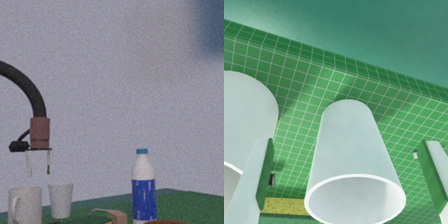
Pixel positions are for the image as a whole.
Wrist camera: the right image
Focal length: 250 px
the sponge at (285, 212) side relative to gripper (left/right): Left
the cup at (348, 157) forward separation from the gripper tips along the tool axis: 35mm
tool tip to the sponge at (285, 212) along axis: 88mm
